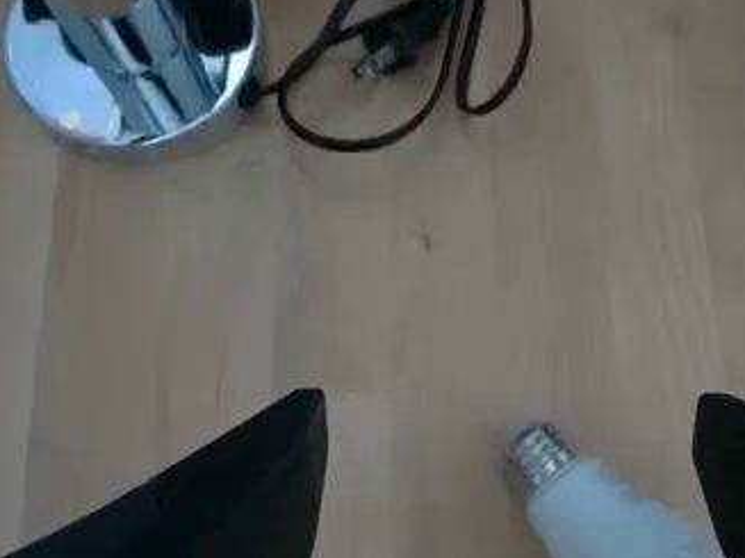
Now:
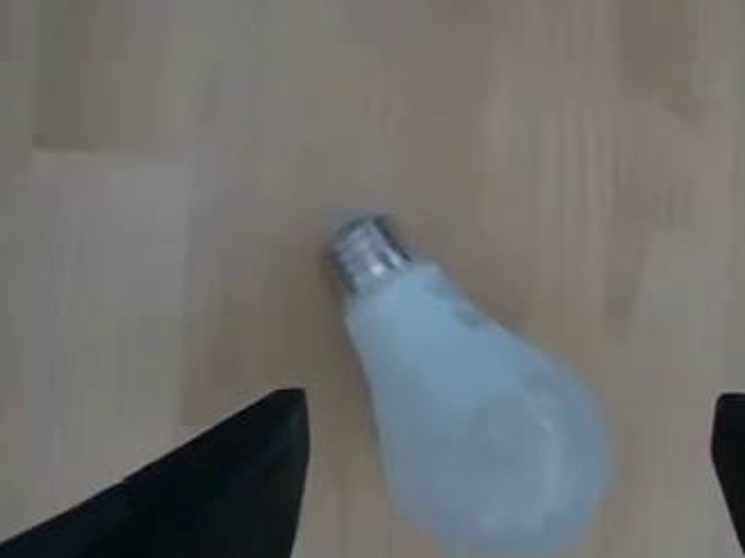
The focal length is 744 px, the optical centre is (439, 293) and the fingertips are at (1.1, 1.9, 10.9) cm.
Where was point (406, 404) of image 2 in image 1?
out of view
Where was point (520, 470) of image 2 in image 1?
out of view
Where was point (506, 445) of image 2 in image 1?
out of view
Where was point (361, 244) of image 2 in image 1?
[535, 449]
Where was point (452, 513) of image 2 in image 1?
out of view
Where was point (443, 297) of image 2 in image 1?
[607, 484]
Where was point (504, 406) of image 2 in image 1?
out of view
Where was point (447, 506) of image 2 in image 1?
out of view
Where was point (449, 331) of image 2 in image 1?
[617, 512]
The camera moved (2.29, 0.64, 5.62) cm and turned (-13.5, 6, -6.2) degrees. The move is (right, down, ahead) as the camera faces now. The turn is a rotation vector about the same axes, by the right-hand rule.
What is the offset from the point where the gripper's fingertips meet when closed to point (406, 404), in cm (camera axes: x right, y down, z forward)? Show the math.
Match in image 1: out of view, so can't triangulate
Estimated depth ≈ 18.5 cm
Right of the camera = (x - centre x) × depth / focal length = (406 - 439) × 18.5 / 744 = -0.8 cm
Down from the camera = (y - centre y) × depth / focal length = (404 - 293) × 18.5 / 744 = 2.8 cm
Offset = (right, down, depth) - fingertips = (-0.8, 2.8, 18.5) - (1.1, 1.9, 10.9) = (-1.9, 0.9, 7.6) cm
If I closed now, would that point be between the fingertips? no
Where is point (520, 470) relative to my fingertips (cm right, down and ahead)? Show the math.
Match in image 1: out of view, so can't triangulate
Estimated depth ≈ 17.2 cm
Right of the camera = (x - centre x) × depth / focal length = (520 - 439) × 17.2 / 744 = 1.9 cm
Down from the camera = (y - centre y) × depth / focal length = (470 - 293) × 17.2 / 744 = 4.1 cm
Offset = (right, down, depth) - fingertips = (1.9, 4.1, 17.2) - (1.1, 1.9, 10.9) = (0.8, 2.2, 6.3) cm
If I closed now, would that point be between the fingertips? no
